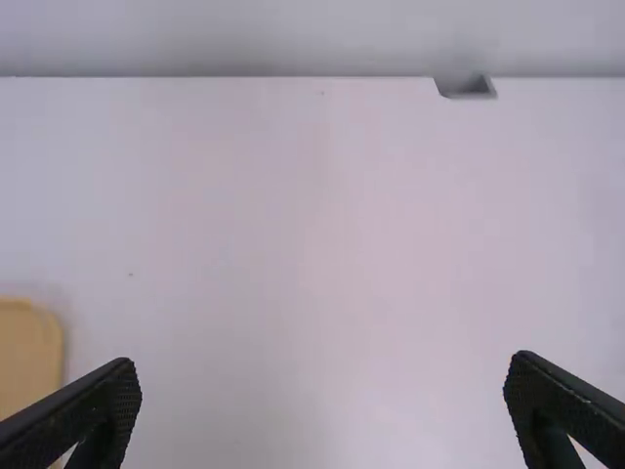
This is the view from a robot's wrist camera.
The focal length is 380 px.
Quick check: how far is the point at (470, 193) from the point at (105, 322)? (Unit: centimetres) It comes to 30.7 cm.
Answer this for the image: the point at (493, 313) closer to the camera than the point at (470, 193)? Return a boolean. true
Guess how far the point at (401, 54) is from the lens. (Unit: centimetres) Looks like 38.6 cm.
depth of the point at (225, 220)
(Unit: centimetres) Depth: 29.4 cm.
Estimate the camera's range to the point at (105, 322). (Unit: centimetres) The point at (105, 322) sits about 24.7 cm away.
